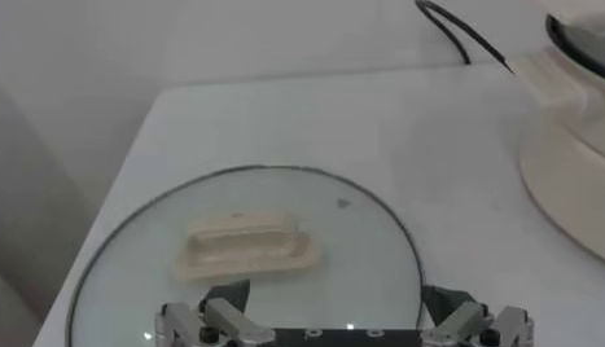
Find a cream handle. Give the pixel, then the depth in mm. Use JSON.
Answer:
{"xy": [245, 240], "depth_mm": 322}

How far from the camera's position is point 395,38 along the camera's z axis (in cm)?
60.3

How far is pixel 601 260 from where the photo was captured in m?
0.34

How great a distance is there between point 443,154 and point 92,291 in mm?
368

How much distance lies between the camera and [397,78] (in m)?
0.61

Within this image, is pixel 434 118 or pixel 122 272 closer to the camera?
pixel 122 272

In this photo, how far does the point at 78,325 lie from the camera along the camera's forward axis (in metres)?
0.32

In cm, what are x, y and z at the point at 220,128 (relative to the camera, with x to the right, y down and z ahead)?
(-10.1, -5.5, 53.2)

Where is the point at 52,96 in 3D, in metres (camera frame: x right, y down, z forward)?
(-0.347, -0.107, 0.602)

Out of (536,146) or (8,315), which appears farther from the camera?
(8,315)

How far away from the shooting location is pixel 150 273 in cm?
35.6

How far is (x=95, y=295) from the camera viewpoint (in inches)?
13.49

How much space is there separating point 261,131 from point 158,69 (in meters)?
0.20

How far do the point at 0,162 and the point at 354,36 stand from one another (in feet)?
1.82

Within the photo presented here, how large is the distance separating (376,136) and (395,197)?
0.348 ft

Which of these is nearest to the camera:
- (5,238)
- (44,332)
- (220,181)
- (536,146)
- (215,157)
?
(44,332)

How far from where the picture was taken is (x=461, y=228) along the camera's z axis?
384 mm

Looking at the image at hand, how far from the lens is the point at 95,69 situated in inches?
23.26
